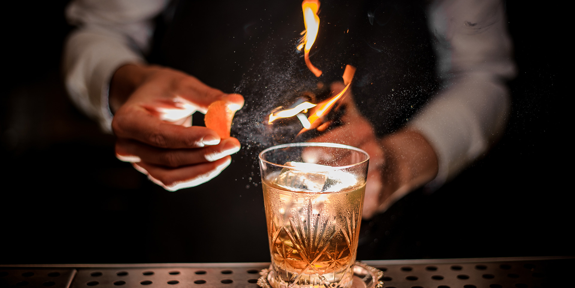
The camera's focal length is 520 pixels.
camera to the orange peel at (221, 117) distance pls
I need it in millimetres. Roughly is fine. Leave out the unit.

407

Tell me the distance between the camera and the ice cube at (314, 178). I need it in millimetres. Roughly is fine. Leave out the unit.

366

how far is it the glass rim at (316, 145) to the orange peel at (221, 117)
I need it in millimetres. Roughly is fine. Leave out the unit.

77

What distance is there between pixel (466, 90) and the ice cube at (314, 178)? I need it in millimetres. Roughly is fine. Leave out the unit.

162

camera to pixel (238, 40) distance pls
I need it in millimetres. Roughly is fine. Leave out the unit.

426

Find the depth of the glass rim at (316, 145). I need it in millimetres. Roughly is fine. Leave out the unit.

401

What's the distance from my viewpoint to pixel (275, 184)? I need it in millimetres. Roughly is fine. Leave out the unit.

372

